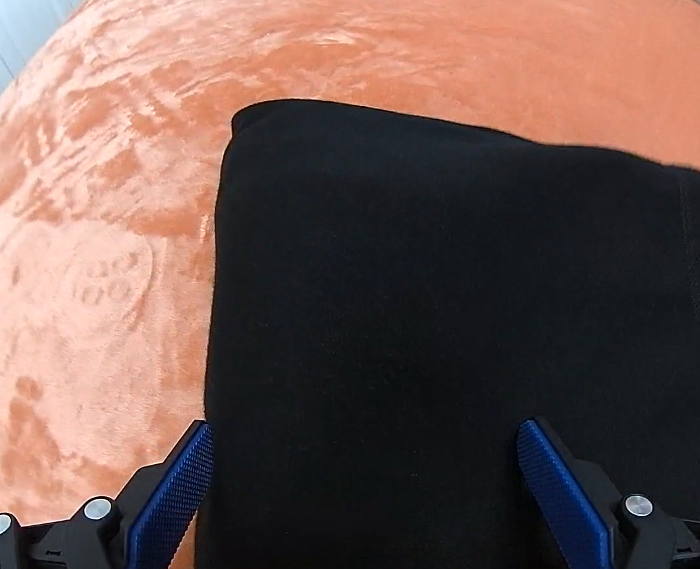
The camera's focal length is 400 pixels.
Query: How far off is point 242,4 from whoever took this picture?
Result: 33.7 centimetres or so.
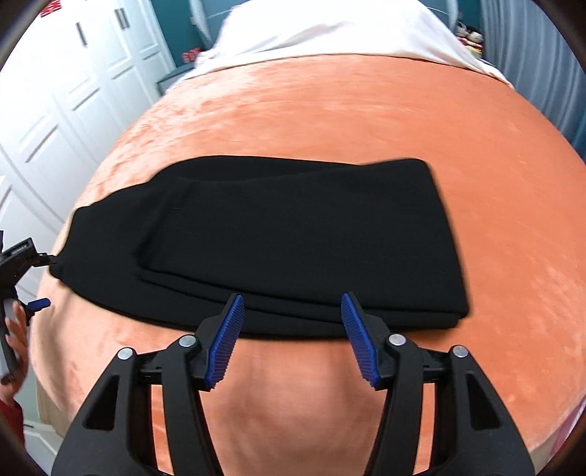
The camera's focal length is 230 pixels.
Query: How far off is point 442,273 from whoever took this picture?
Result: 16.4 centimetres or so.
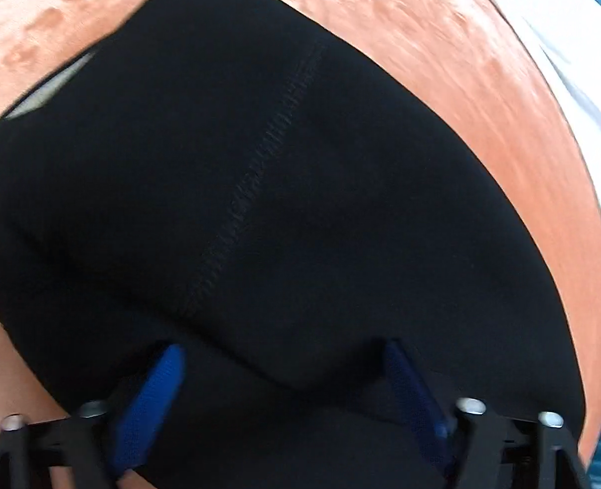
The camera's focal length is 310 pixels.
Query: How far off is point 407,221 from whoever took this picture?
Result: 13.7 centimetres or so.
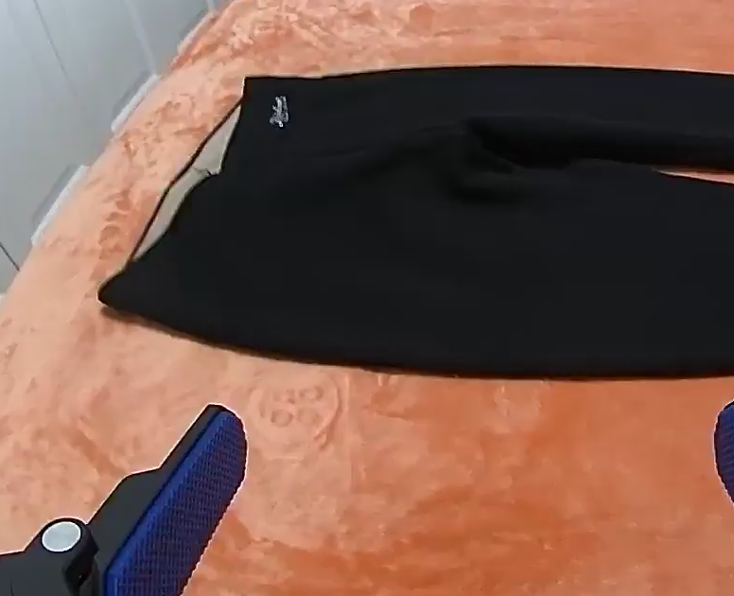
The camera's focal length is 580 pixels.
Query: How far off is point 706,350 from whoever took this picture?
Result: 32.9 centimetres or so.
